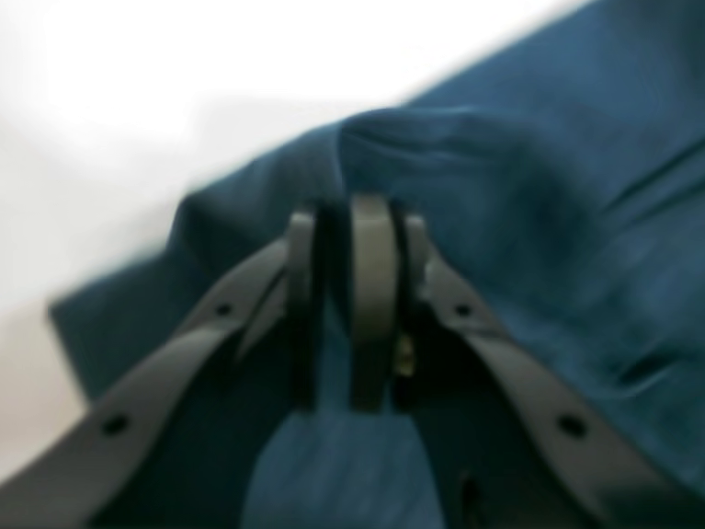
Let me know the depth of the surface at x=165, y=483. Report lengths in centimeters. Roughly 6 cm.
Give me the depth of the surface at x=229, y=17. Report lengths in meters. That's 0.16 m.
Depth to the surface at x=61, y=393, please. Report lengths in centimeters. Roughly 17 cm.
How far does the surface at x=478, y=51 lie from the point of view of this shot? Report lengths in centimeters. The depth is 16 cm.
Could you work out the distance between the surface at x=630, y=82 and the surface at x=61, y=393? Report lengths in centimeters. It's about 21 cm.
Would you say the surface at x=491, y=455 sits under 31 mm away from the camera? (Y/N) N
